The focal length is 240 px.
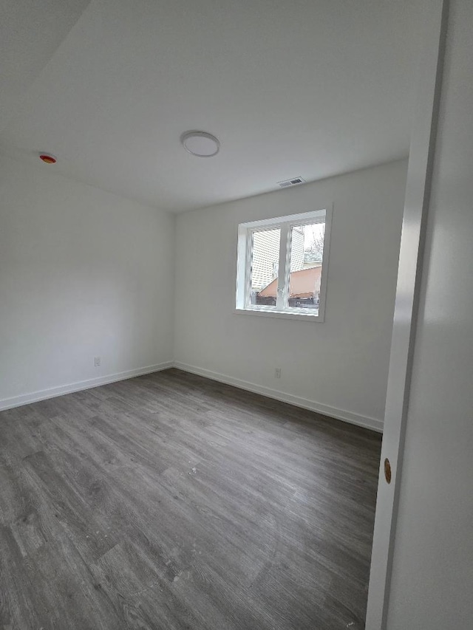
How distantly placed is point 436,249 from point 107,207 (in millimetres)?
3597

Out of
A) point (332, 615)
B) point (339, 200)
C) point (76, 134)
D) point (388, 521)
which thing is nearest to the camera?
point (388, 521)

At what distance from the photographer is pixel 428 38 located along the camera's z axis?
53 cm

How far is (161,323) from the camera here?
395 cm

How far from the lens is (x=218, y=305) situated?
3496 millimetres

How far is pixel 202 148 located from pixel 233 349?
232 centimetres

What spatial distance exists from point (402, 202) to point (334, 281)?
86 centimetres

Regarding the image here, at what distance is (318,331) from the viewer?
8.71 feet

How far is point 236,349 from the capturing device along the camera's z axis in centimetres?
334

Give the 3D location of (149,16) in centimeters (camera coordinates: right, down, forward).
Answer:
(-39, -135, 110)

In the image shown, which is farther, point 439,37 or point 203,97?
point 203,97

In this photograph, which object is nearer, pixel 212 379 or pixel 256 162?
pixel 256 162

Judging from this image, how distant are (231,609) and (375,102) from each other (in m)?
2.71

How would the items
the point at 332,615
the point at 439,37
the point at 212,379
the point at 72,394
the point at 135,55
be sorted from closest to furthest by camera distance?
the point at 439,37, the point at 332,615, the point at 135,55, the point at 72,394, the point at 212,379

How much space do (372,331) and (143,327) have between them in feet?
9.99

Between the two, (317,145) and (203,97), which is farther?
(317,145)

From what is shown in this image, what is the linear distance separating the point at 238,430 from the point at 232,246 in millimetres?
2254

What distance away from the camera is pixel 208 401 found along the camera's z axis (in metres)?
2.88

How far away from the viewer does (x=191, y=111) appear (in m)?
1.63

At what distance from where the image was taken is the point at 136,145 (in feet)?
6.75

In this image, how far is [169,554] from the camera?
1188 mm

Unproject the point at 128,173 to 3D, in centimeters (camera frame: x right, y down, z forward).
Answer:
(-114, -151, 257)

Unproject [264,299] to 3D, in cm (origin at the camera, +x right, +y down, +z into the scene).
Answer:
(37, -21, 323)
